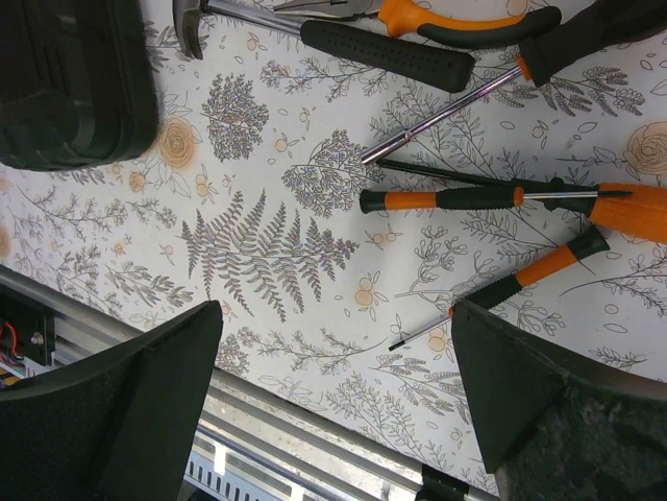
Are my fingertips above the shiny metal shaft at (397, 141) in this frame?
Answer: Nope.
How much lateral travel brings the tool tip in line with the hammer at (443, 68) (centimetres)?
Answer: 5.8 cm right.
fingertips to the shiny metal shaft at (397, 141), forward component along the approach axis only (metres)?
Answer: Approximately 0.128 m.
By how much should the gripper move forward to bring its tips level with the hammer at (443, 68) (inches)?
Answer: Approximately 5.5 in.
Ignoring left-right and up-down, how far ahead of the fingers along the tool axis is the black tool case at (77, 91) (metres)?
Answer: Approximately 0.176 m.
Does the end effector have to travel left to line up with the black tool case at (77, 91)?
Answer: Yep.
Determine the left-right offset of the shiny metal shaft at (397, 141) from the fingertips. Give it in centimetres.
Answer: 3.6 cm right.
